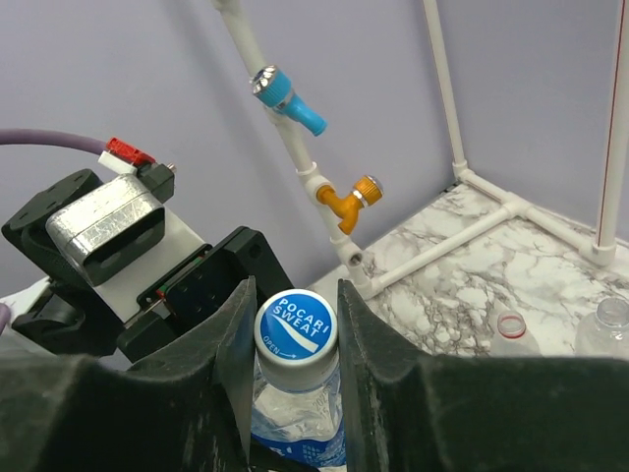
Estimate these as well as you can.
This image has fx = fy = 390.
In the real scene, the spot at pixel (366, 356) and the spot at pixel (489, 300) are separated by 68.0 cm, point to point.
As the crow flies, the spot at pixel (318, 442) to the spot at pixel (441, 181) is 89.3 cm.
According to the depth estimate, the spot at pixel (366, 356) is 7.6 cm from the camera.
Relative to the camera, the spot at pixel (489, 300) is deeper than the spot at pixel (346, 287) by 55.0 cm.
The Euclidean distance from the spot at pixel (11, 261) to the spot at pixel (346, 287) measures 68.7 cm.
